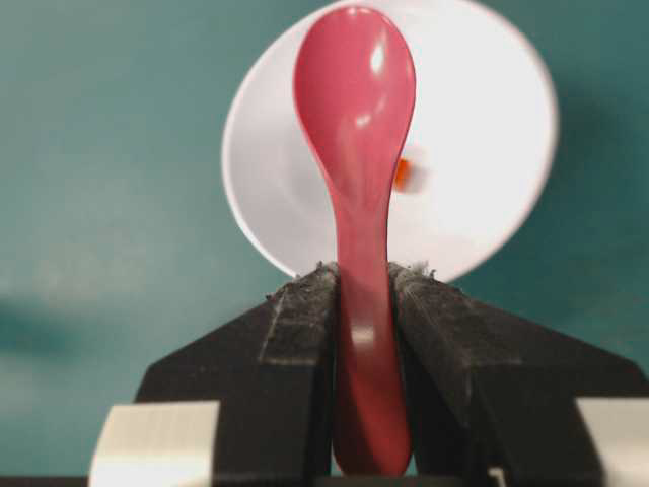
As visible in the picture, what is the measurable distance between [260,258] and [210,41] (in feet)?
0.50

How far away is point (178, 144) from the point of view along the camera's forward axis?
1.345 feet

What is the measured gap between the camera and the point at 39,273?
0.41 metres

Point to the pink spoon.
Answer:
[355, 121]

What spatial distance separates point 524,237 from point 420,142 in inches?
2.92

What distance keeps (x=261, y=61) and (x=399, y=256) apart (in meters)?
0.12

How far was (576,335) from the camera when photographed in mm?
318

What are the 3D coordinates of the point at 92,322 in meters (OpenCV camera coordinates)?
(-0.136, 0.041, 0.393)

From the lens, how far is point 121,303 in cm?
39.1

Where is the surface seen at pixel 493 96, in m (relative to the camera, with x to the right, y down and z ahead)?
(0.084, -0.076, 0.321)

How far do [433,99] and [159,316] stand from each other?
19.6cm

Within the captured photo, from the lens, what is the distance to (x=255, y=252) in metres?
0.38

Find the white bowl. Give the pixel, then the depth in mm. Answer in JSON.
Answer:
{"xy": [496, 113], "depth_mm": 320}

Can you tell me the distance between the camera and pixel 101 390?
0.38 metres

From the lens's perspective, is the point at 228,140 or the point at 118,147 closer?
the point at 228,140

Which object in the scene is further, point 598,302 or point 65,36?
point 65,36

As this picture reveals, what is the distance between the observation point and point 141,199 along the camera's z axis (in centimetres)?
40.7

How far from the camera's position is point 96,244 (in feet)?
1.33

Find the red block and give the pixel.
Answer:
(403, 172)

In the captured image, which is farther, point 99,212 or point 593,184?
point 99,212
